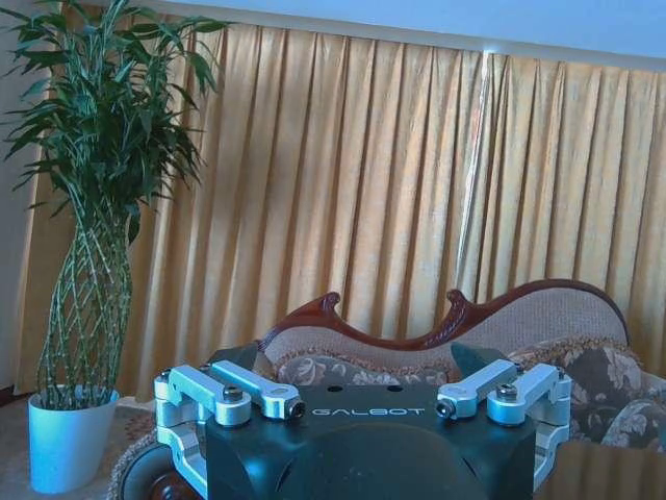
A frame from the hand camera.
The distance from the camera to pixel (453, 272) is 239 cm.
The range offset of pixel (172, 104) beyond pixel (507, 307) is 48 cm.
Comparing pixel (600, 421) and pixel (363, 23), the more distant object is pixel (363, 23).
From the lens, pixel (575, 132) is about 243 cm away.
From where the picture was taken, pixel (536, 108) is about 243 cm away.
